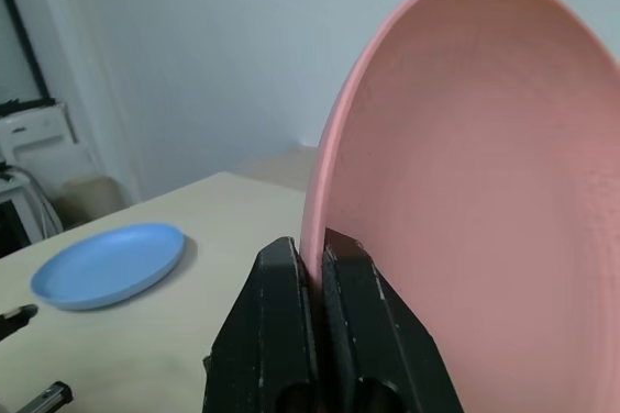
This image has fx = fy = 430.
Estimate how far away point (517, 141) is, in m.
0.155
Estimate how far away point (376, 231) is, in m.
0.115
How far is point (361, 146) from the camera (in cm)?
11.0
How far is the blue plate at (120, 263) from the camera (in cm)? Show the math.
Physical span ≈ 18.8 cm
Edges: (34, 292), (184, 242)
Span in the image = √((184 - 34)² + (292 - 242)²) = 158 px
Depth = focal length · physical span / span in the image = 430 · 18.8 / 158 = 51.2 cm
